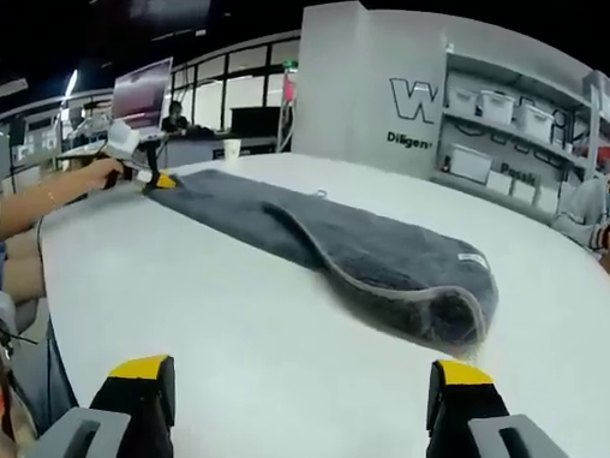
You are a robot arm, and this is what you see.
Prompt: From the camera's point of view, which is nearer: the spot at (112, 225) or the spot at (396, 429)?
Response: The spot at (396, 429).

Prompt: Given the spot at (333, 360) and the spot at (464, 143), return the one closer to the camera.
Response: The spot at (333, 360).

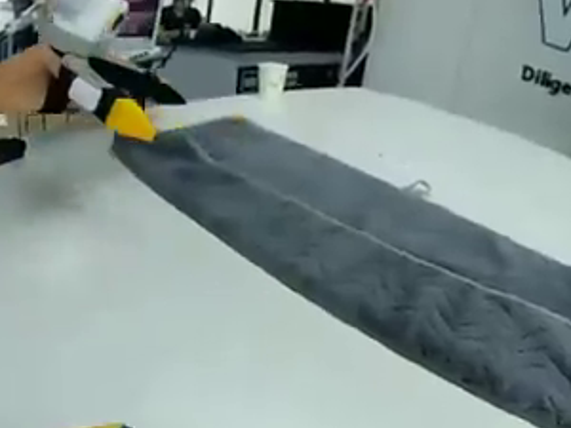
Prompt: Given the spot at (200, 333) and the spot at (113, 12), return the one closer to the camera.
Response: The spot at (200, 333).

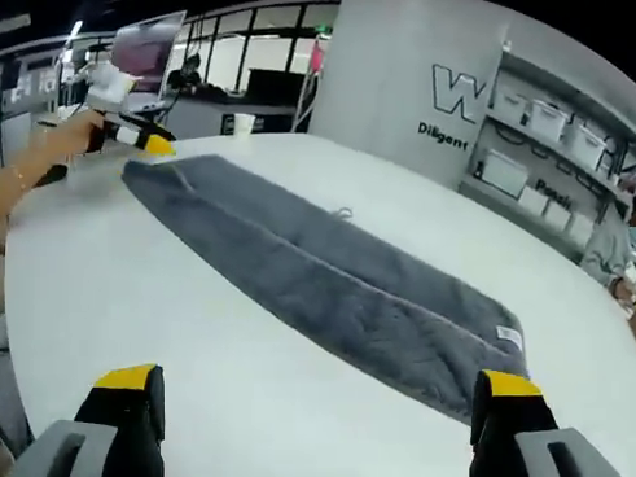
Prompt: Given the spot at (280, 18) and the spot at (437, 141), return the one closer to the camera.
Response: The spot at (437, 141).

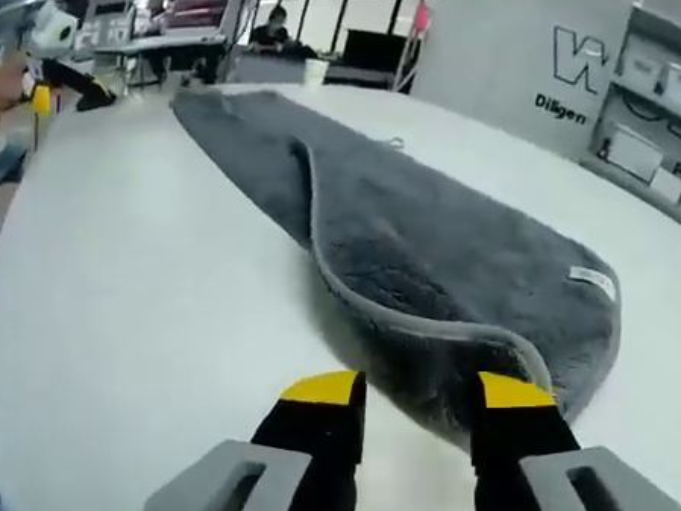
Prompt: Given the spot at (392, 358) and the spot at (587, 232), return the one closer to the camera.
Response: The spot at (392, 358).

